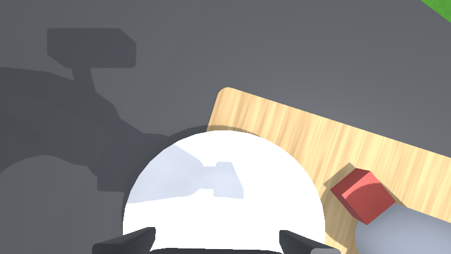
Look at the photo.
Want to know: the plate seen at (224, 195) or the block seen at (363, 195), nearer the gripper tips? The plate
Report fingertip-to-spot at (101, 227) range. 15.0 cm
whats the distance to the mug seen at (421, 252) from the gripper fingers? 16.1 cm
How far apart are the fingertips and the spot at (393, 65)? 25.6 cm
